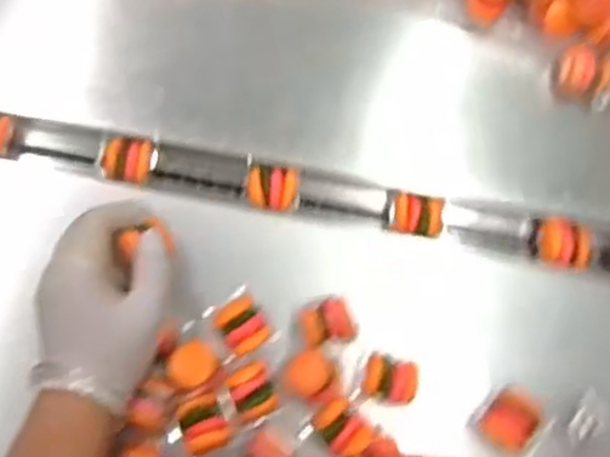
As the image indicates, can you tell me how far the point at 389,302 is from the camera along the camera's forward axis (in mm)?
614

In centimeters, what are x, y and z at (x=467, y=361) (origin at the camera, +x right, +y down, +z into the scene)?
(11.0, 9.0, 60.4)

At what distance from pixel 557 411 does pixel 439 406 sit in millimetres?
75

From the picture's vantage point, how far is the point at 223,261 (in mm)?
582

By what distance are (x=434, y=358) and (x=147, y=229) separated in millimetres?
223

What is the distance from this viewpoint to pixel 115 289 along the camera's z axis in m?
0.51

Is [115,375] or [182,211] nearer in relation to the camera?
[115,375]

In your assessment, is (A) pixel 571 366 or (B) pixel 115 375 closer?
(B) pixel 115 375

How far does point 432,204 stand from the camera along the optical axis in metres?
0.58

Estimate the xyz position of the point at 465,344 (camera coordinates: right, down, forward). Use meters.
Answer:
(0.109, 0.079, 0.606)

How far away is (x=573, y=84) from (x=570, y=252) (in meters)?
0.12

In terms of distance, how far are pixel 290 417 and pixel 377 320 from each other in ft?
0.36

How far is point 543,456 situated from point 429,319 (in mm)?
112

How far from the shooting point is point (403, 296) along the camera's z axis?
0.62 meters

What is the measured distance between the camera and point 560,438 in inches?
22.96

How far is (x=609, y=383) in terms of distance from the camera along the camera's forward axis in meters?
0.58

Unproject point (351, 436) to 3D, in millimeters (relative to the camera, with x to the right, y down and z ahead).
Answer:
(27, 126, 534)

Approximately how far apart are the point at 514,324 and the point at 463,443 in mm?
87

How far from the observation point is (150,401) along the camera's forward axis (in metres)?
0.52

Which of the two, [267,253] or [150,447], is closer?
[150,447]

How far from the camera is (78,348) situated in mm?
501
